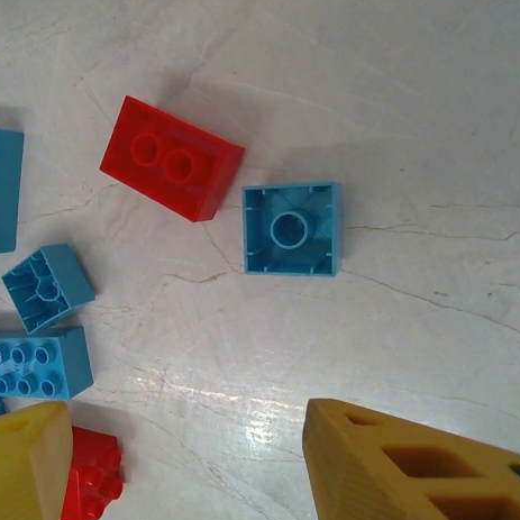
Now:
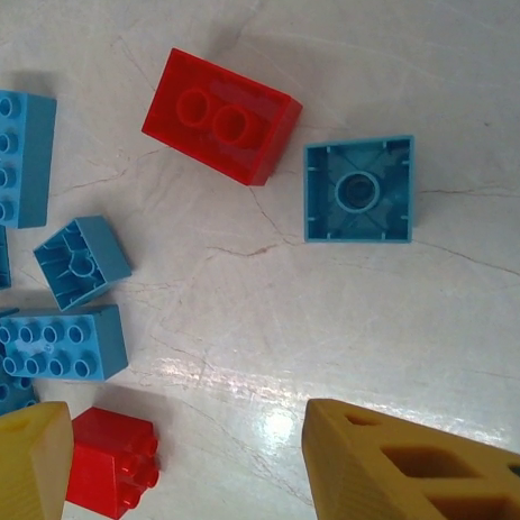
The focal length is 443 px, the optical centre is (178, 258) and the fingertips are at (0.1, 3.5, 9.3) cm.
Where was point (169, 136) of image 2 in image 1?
[124, 175]
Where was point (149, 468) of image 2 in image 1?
[113, 481]
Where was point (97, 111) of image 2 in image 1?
[61, 146]
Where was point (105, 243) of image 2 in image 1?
[69, 269]
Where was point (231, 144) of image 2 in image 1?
[180, 184]
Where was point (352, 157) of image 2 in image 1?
[288, 196]
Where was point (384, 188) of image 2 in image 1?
[315, 225]
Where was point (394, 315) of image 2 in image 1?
[329, 337]
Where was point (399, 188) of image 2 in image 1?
[325, 227]
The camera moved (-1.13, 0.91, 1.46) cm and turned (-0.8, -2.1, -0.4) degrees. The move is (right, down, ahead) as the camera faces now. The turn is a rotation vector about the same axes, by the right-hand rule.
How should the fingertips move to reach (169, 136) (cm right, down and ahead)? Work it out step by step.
Same point in image 1: (124, 175)
Lens distortion: small
With the camera's turn undone = (124, 175) rotated by (0.8, 2.1, 0.4) degrees = (141, 169)
Shift in y = 169 - 136 = 33 px
Pixels from centre = 169 - 258 = -89 px
Depth = (focal length · move down - pixels from centre · move ahead) / shift = (443 · 0.91 - (-89) · 1.46) / 33 = (403.13 - (-129.94)) / 33 = 533.07 / 33 = 16.2 cm
Right of the camera = (x - centre x) · depth / focal length = (169 - 178) · 16.2 / 443 = -0.3 cm
Down from the camera = (y - centre y) · depth / focal length = (136 - 258) · 16.2 / 443 = -4.5 cm
Offset = (right, down, depth) - fingertips = (-0.3, -4.5, 16.2) - (0.1, 3.5, 9.3) = (-0.4, -8.0, 6.9) cm
Would the fingertips close on that exact spot? no
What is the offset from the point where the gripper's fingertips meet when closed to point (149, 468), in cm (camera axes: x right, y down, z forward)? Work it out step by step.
Same point in image 1: (113, 481)
Lens distortion: small
With the camera's turn undone = (113, 481) rotated by (0.8, 2.1, 0.4) degrees = (128, 472)
Shift in x = 128 - 149 = -21 px
Pixels from centre = 128 - 178 = -50 px
Depth = (focal length · move right - pixels from centre · move ahead) / shift = (443 · (-1.13) - (-50) · 1.46) / (-21) = (-500.59 - (-73)) / (-21) = -427.59 / (-21) = 20.4 cm
Right of the camera = (x - centre x) · depth / focal length = (149 - 178) · 20.4 / 443 = -1.3 cm
Down from the camera = (y - centre y) · depth / focal length = (468 - 258) · 20.4 / 443 = 9.7 cm
Offset = (right, down, depth) - fingertips = (-1.3, 9.7, 20.4) - (0.1, 3.5, 9.3) = (-1.4, 6.2, 11.1) cm
Would the fingertips close on that exact spot? no
